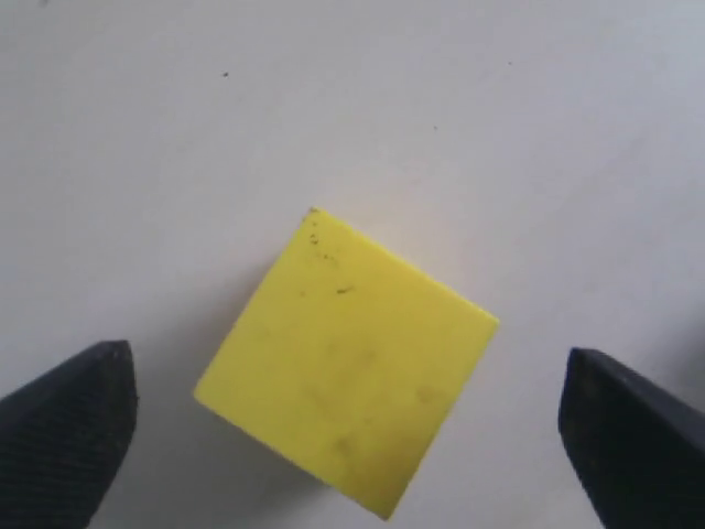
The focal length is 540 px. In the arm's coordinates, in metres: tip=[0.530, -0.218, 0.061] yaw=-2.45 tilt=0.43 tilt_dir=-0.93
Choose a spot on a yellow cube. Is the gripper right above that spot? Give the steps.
Yellow cube: at (346, 360)
Spot straight below the gripper: (354, 368)
Offset right in the picture ≈ -0.002 m
Offset up in the picture ≈ 0.002 m
Picture right, in the arm's axes = (cos(yaw), sin(yaw)) = (cos(-2.45), sin(-2.45)) = (-0.770, -0.638)
Picture up, in the arm's axes = (-sin(yaw), cos(yaw)) = (0.638, -0.770)
Move = offset right × picture right + offset up × picture up = -0.002 × (-0.770, -0.638) + 0.002 × (0.638, -0.770) = (0.003, 0.000) m
New position = tip + move = (0.530, -0.218) + (0.003, 0.000) = (0.533, -0.218) m
Length of the move = √(0.003² + 0.000²) = 0.003 m
Lined up (within 0.02 m)? 0.003 < 0.02, so yes
